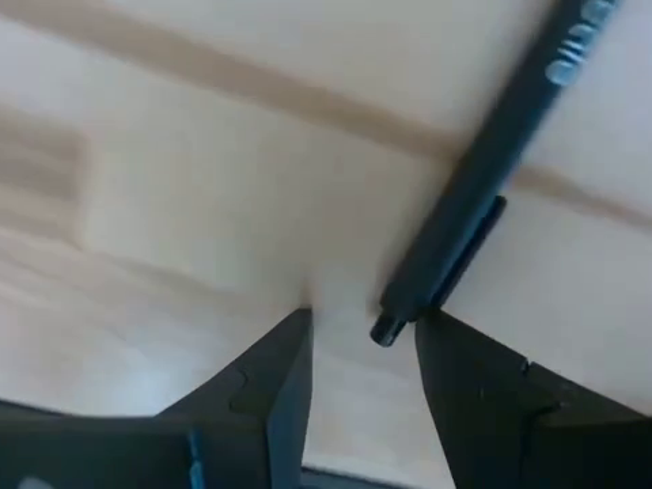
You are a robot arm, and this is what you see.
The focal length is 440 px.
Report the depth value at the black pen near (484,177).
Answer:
9 cm
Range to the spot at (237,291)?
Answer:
11 cm
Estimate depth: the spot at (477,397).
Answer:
7 cm
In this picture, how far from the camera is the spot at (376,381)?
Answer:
12 cm
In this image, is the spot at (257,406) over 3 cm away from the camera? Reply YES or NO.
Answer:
YES
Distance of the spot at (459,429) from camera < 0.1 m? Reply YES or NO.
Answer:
YES
